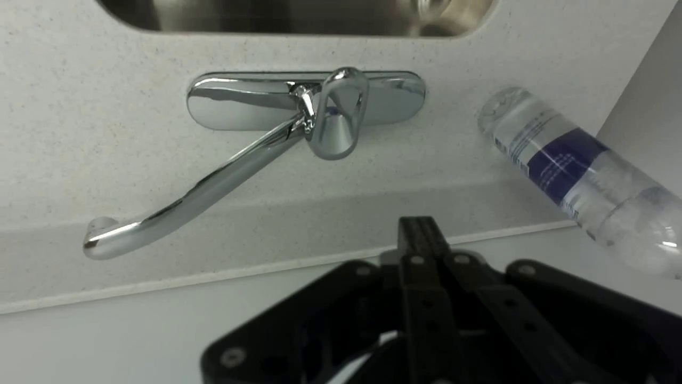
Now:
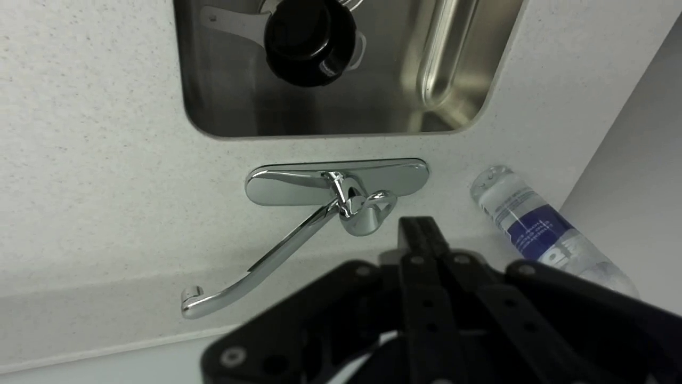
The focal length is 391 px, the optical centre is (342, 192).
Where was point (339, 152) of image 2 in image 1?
[307, 58]
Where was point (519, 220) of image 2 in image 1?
[542, 149]
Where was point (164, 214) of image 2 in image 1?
[85, 138]
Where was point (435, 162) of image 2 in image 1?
[433, 78]
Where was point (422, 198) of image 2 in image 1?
[418, 129]
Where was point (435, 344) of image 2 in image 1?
on the gripper
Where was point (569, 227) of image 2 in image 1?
[606, 151]
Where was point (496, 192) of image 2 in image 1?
[511, 120]
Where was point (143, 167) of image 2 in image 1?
[43, 68]
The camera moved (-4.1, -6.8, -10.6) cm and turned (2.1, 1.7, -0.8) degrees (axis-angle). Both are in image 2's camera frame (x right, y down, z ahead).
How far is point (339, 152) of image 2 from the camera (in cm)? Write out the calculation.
In image 1: (307, 58)
Lens distortion: small
With the camera's turn undone = (307, 58) rotated by (-2.1, -1.7, 0.8) degrees = (298, 73)
Parallax in y = 73 - 152 = -79 px
Pixels from centre = 73 - 192 = -119 px
Depth = (focal length * move down - pixels from centre * move ahead) / parallax = (391 * (-6.8) - (-119) * (-10.6)) / (-79) = (-2658.8 - 1261.4) / (-79) = -3920.2 / (-79) = 49.6 cm
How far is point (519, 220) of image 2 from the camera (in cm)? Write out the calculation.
In image 1: (542, 149)
Lens distortion: small
With the camera's turn undone = (542, 149) rotated by (-2.1, -1.7, 0.8) degrees = (527, 167)
Parallax in y = 167 - 220 = -53 px
Pixels from centre = 167 - 192 = -25 px
Depth = (focal length * move down - pixels from centre * move ahead) / parallax = (391 * (-6.8) - (-25) * (-10.6)) / (-53) = (-2658.8 - 265) / (-53) = -2923.8 / (-53) = 55.2 cm
